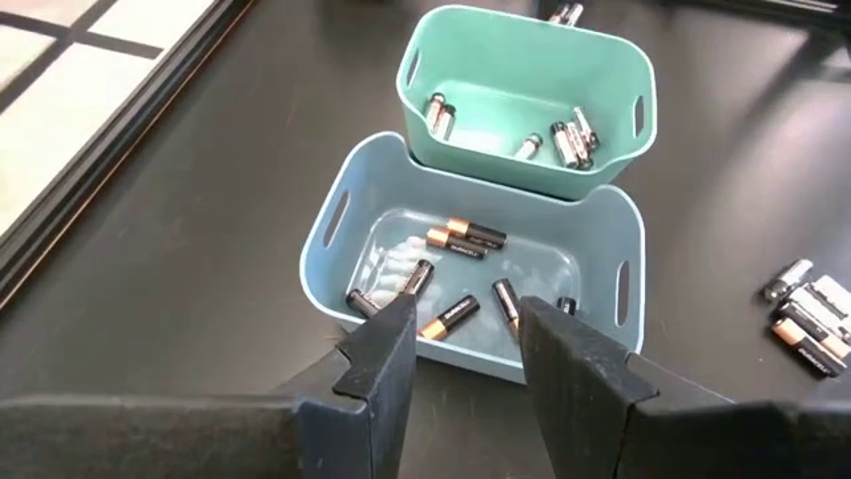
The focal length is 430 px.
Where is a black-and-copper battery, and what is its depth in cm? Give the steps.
Position in the image: (439, 238)
Endpoints: (427, 234), (486, 252)
Apparent size = sqrt((486 - 427)^2 + (252 - 234)^2) = 62 px
Actual size: about 4.9 cm
Distance = focal length * actual size / apparent size = 430 * 4.9 / 62 = 34.0 cm
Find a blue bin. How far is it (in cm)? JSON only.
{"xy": [572, 254], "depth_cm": 34.3}
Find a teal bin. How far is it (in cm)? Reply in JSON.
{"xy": [515, 67], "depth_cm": 41.8}
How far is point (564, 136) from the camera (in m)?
0.40
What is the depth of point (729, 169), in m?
0.41
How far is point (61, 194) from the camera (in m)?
0.34
